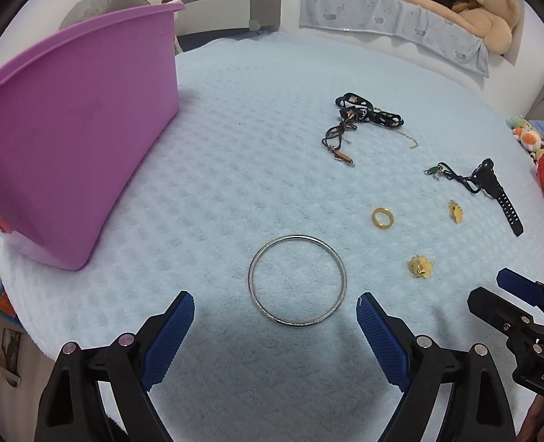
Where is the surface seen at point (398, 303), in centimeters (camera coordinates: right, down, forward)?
(9.8, 6.3, 14.6)

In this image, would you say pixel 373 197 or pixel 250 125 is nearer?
pixel 373 197

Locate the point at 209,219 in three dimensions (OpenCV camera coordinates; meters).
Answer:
(-0.053, -0.002, 0.188)

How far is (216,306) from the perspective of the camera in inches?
5.69

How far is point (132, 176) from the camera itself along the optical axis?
0.223 m

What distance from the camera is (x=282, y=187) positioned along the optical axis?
0.694 ft

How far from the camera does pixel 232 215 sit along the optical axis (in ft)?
0.625

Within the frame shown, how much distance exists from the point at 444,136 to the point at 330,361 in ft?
1.426

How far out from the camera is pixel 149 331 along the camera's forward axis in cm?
7.5

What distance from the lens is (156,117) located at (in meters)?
0.246

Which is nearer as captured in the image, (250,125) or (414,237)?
(414,237)

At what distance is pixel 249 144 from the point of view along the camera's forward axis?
0.833ft

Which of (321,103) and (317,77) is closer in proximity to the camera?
(321,103)

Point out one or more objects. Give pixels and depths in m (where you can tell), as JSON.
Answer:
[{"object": "gold ring", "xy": [382, 218]}, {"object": "teddy bear", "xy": [486, 13]}, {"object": "purple tub", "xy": [66, 141]}, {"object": "light blue blanket", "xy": [238, 178], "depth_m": 0.217}, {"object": "silver bangle", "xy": [271, 317]}]

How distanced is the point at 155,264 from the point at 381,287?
0.180 metres

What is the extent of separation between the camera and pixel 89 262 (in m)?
0.158

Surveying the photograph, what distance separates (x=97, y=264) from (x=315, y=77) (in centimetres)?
51.0

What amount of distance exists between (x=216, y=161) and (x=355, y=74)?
1.585 feet
